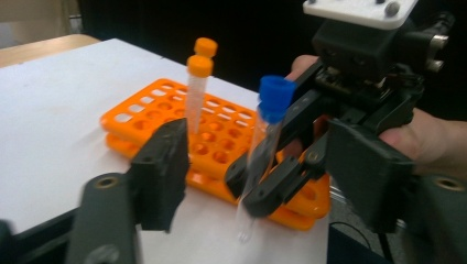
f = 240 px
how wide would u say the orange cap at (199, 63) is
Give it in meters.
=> Around 0.020 meters, I'd say.
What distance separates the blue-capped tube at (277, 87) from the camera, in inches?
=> I'd estimate 4.4 inches.
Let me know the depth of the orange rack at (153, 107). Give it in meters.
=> Roughly 0.277 meters.
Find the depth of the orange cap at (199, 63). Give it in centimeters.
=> I'd say 20.3 centimeters.
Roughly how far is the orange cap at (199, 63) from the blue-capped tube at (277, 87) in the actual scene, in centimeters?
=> roughly 11.0 centimeters
